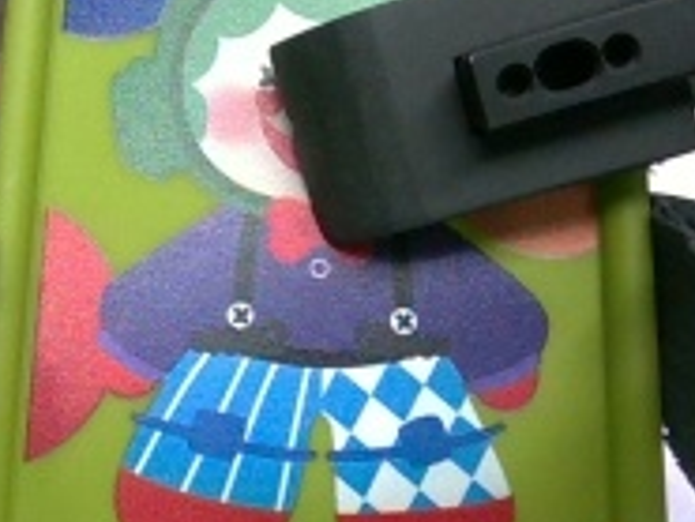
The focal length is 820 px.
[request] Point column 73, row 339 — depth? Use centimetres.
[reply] Approximately 8.1cm
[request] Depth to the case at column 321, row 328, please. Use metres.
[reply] Approximately 0.085m
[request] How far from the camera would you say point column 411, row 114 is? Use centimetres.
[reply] Approximately 8.5cm
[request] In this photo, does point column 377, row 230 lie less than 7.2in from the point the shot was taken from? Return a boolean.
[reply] True
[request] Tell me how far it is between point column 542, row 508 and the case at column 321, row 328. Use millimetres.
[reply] Approximately 28mm
